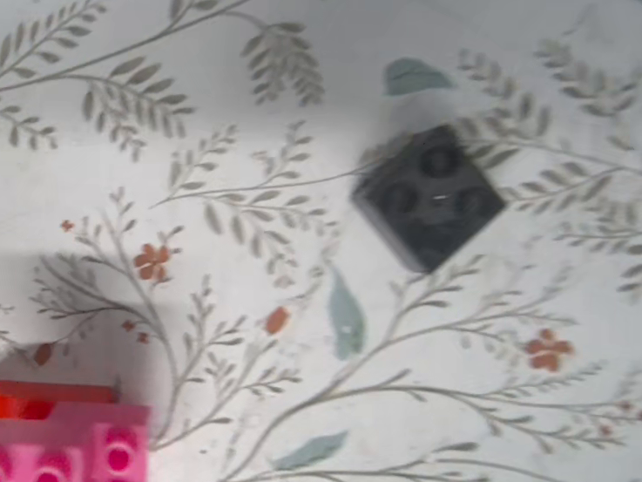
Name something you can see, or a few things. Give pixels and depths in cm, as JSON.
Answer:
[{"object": "black brick", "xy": [429, 194], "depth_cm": 20.1}]

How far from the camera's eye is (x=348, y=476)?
219 millimetres

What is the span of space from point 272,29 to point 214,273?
8.1 cm

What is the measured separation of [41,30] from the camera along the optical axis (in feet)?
0.628

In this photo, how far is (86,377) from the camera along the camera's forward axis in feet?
0.649

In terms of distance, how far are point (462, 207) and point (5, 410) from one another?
0.531 feet

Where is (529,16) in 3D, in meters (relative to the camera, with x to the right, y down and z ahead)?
(0.065, -0.069, 0.226)

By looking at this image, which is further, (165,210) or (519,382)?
(519,382)

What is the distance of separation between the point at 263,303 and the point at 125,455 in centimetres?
7.1

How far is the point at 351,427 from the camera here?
218 mm

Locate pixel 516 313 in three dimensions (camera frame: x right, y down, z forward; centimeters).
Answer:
(6.3, 2.4, 22.9)

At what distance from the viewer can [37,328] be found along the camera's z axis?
194mm

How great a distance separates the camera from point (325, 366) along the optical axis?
0.708ft

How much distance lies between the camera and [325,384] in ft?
0.708

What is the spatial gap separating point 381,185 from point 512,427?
0.316 ft

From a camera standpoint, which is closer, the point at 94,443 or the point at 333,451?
the point at 94,443

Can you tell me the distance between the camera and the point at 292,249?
0.696ft

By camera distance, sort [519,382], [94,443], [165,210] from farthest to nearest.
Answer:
[519,382], [165,210], [94,443]
